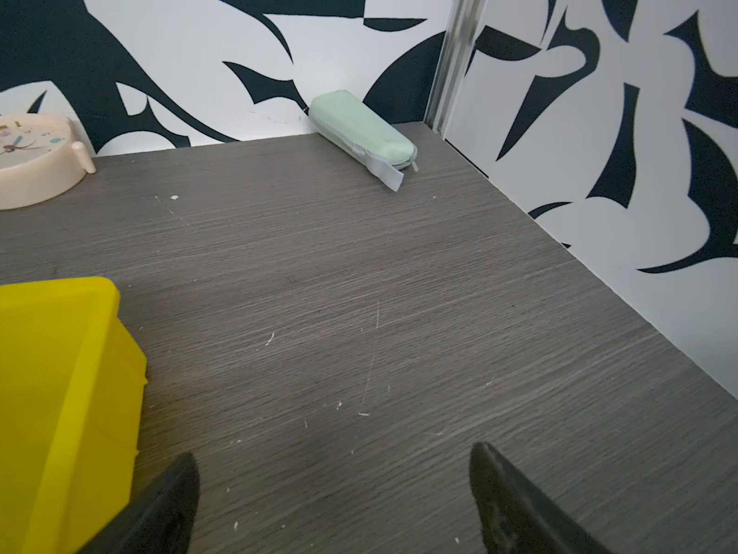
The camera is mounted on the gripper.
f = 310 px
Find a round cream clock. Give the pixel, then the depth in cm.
(4,158), 27 cm
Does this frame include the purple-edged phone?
No.
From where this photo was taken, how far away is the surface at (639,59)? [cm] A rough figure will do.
32 cm or so.
